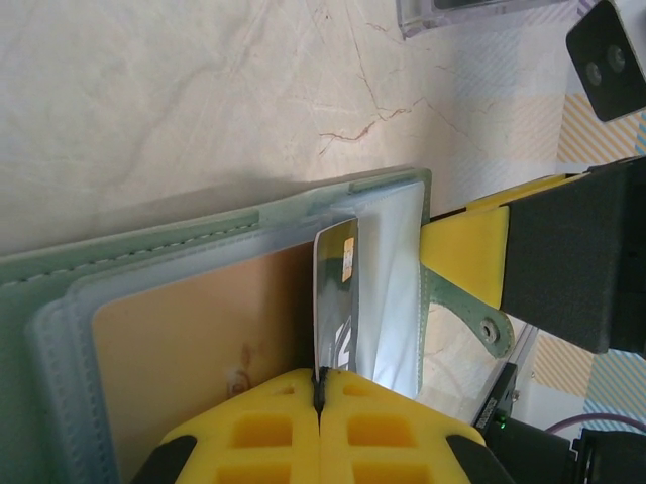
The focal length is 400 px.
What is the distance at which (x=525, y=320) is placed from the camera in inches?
5.13

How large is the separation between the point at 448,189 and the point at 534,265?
0.07m

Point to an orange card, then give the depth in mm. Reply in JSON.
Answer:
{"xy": [192, 333], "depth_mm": 78}

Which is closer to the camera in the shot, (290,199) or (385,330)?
(290,199)

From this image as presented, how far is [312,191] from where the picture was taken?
10.6 centimetres

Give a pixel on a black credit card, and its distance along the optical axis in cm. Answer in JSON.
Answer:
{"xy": [335, 303], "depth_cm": 10.4}

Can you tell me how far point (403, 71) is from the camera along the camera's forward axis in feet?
0.45

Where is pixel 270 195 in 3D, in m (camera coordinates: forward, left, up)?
(0.096, 0.011, 0.012)

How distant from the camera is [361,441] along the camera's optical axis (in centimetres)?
7.0

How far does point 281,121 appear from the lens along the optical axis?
0.311 feet

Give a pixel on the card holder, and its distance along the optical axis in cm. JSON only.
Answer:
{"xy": [152, 252], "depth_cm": 7.1}

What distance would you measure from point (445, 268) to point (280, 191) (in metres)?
0.08

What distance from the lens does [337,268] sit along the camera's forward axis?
10.4cm

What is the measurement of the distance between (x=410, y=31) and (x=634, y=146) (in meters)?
0.51

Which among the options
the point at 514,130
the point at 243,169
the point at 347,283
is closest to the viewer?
the point at 243,169

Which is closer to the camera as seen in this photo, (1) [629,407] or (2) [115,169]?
(2) [115,169]

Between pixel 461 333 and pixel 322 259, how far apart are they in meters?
0.19

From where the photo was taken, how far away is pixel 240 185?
8.8cm

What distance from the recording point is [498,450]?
33.0cm

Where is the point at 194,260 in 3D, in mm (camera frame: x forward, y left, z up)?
(76, 23, -3)
